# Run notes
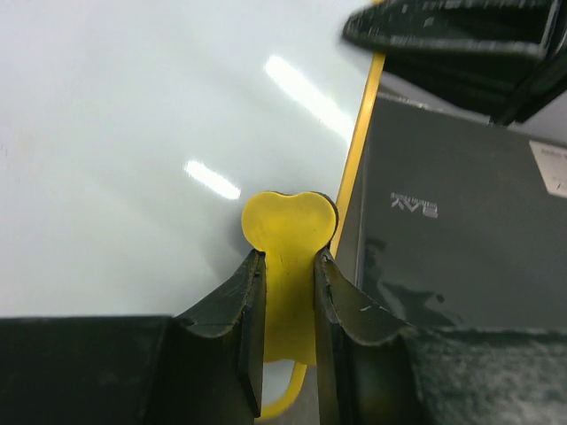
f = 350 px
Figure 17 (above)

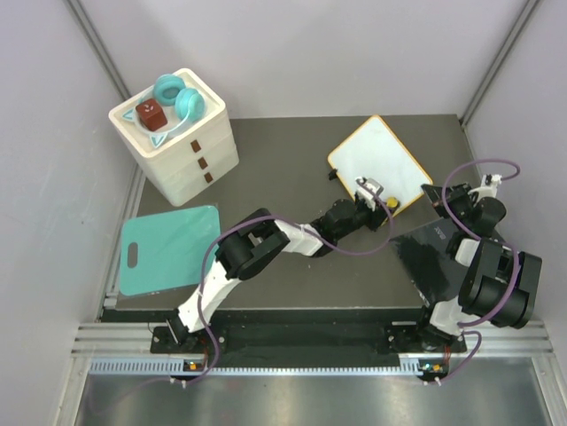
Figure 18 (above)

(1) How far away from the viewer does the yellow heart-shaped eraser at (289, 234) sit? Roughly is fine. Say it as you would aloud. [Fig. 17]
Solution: One hundred thirty millimetres
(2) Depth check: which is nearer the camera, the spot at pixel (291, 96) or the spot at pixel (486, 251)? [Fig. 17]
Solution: The spot at pixel (291, 96)
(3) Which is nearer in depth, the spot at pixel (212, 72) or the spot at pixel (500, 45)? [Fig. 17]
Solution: The spot at pixel (500, 45)
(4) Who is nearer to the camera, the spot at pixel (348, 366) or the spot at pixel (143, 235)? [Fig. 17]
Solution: The spot at pixel (348, 366)
